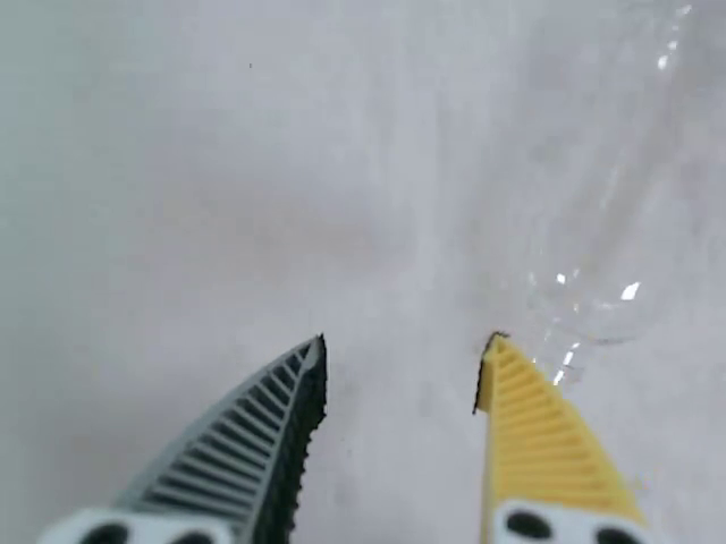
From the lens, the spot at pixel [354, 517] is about 18.8 centimeters away.
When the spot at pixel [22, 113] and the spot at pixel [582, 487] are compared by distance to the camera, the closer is the spot at pixel [582, 487].
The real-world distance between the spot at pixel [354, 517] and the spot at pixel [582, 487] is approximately 12.4 centimeters.
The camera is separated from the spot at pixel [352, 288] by 17.8 centimeters.
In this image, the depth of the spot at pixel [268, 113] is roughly 17.5 centimeters.
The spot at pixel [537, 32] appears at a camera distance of 16.1 centimeters.
